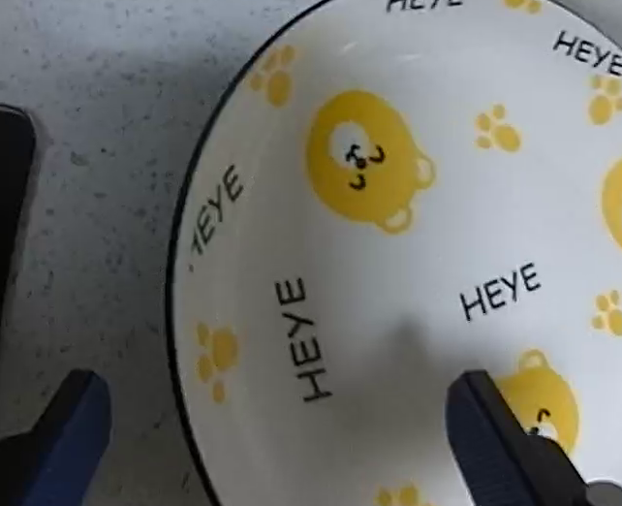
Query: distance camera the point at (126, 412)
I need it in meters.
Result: ~0.140 meters
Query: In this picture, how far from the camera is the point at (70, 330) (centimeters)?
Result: ~13.9 centimeters
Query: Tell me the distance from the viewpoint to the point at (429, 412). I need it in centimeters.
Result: ~15.9 centimeters
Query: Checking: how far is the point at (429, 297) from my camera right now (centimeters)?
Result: ~17.3 centimeters
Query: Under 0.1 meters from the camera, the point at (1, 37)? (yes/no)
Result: No
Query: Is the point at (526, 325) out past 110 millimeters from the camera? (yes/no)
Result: Yes
